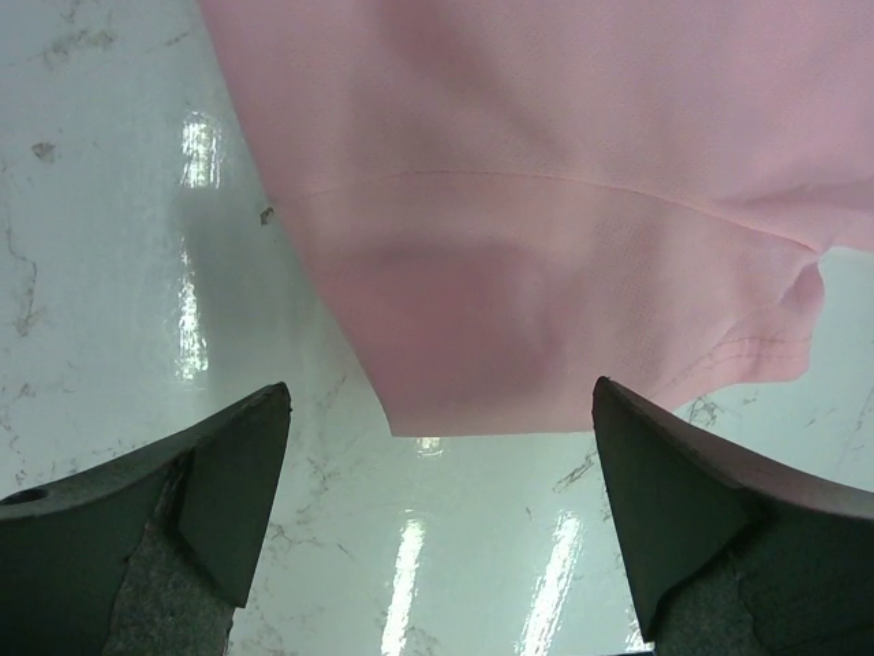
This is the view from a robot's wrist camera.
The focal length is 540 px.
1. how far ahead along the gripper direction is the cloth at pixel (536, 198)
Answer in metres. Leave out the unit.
0.056
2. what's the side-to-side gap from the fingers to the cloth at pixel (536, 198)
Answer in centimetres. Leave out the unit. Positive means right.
3.0
